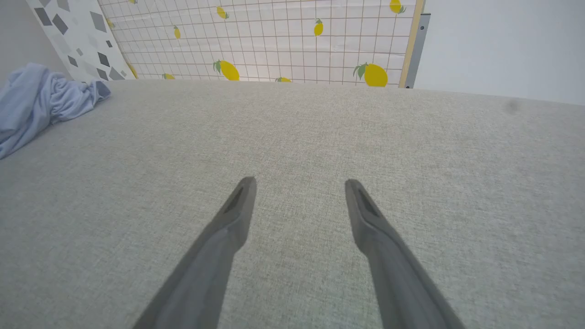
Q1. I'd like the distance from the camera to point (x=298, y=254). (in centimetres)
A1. roughly 13.7 centimetres

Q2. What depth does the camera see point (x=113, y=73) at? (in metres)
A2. roughly 1.148 metres

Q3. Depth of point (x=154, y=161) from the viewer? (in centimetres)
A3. roughly 21.5 centimetres

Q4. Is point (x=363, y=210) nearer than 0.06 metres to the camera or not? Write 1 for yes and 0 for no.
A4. 0

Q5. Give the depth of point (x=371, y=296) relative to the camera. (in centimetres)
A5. roughly 11.8 centimetres

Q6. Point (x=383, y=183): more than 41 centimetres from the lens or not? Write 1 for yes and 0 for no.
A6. 0

